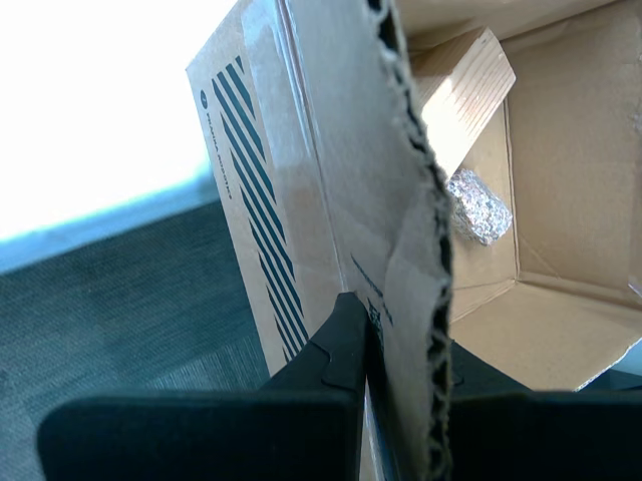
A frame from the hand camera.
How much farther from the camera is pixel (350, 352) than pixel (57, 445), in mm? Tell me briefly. Depth difference is 34 millimetres.
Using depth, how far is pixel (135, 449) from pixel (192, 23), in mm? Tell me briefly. approx 236 millimetres
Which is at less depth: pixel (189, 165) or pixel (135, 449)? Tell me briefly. Pretty sure it's pixel (135, 449).
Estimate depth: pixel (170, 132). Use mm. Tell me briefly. Roughly 227 millimetres.
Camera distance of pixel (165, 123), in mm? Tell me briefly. It's about 225 millimetres away.
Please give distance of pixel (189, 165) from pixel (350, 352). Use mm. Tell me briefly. Straight line: 200 millimetres.
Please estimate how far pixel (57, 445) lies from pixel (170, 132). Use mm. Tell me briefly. Somewhere around 220 millimetres.
